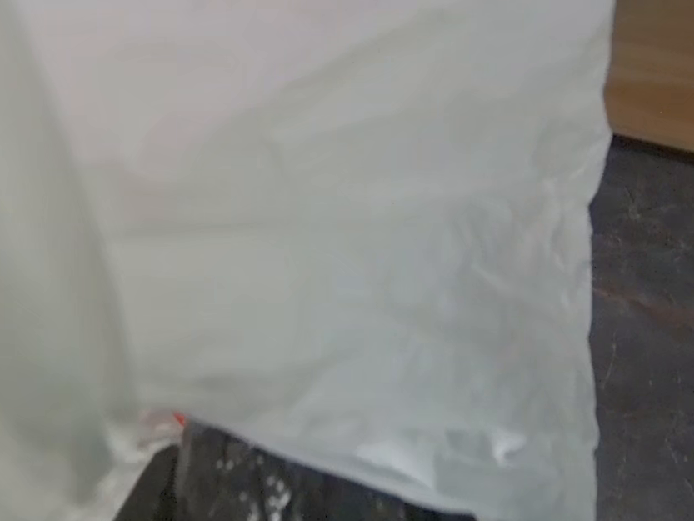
Query: How much distance separates the camera from the spot at pixel column 214, row 450?
[A] 50 millimetres
[B] 24 millimetres
[C] 35 millimetres
[D] 71 millimetres
Result: [D]
Query: Which of the spot at pixel column 611, row 244 or the spot at pixel column 345, row 497 is the shorter distance from the camera?
[A] the spot at pixel column 611, row 244
[B] the spot at pixel column 345, row 497
Result: [B]
Query: I want to know how far the spot at pixel column 644, row 137 is from the camera.
[A] 331 millimetres
[B] 477 millimetres
Result: [A]
